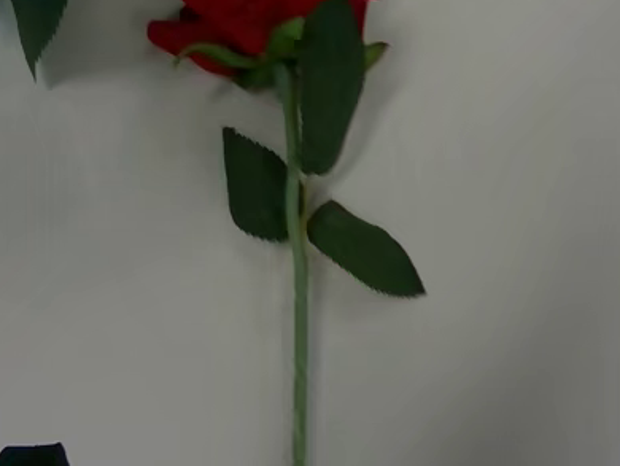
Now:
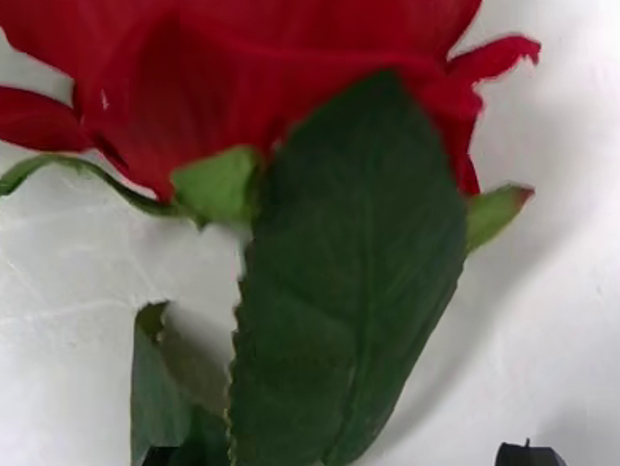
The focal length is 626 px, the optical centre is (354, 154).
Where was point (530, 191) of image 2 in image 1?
[386, 45]
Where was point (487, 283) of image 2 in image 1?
[373, 104]
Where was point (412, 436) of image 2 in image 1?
[351, 171]
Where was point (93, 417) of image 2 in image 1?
[203, 181]
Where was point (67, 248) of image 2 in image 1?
[175, 106]
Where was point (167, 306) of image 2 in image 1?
[230, 127]
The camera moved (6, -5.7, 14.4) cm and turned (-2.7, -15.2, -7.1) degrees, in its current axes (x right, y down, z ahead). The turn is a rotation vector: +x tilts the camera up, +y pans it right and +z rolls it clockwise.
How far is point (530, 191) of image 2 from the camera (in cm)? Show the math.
Same point in image 1: (386, 45)
Lens distortion: small
Without the rotation = (386, 45) rotated by (2.7, 15.2, 7.1) degrees = (576, 23)
Parallax in y = 23 − 191 = -168 px
Pixels from centre = 23 − 154 = -131 px
Depth = (focal length × move down − pixels from centre × move ahead) / parallax = (626 × (-5.7) − (-131) × 14.4) / (-168) = (-3568.2 − (-1886.4)) / (-168) = -1681.8 / (-168) = 10.0 cm
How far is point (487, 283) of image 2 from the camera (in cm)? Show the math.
Same point in image 1: (373, 104)
Lens distortion: small
Without the rotation = (373, 104) rotated by (2.7, 15.2, 7.1) degrees = (553, 85)
Parallax in y = 85 − 283 = -198 px
Pixels from centre = 85 − 154 = -69 px
Depth = (focal length × move down − pixels from centre × move ahead) / parallax = (626 × (-5.7) − (-69) × 14.4) / (-198) = (-3568.2 − (-993.6)) / (-198) = -2574.6 / (-198) = 13.0 cm
